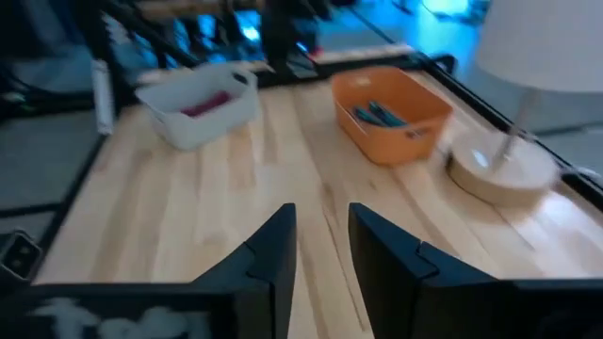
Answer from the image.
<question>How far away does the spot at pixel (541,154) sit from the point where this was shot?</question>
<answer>0.446 metres or so.</answer>
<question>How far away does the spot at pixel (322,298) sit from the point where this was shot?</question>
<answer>0.329 metres or so.</answer>
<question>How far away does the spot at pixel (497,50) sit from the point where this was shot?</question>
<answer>0.333 metres or so.</answer>
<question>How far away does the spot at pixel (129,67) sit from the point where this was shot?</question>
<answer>0.667 metres or so.</answer>
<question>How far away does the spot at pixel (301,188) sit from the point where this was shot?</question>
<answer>0.463 metres or so.</answer>
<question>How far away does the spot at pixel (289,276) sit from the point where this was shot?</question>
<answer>0.083 metres or so.</answer>
